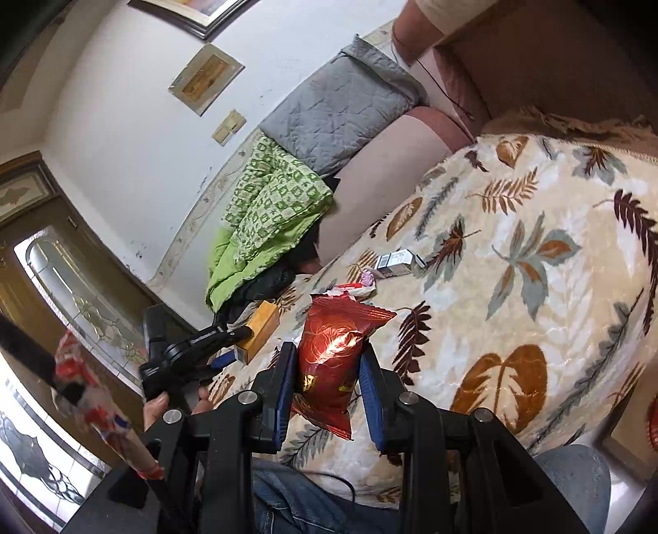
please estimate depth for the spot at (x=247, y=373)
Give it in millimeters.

658 millimeters

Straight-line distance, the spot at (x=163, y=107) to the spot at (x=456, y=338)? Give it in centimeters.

148.0 centimeters

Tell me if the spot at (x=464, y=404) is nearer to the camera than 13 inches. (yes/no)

yes

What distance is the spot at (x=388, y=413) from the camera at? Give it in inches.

2.9 inches

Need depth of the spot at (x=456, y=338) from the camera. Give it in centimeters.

27.2 centimeters

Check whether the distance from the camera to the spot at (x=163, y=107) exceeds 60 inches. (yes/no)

no

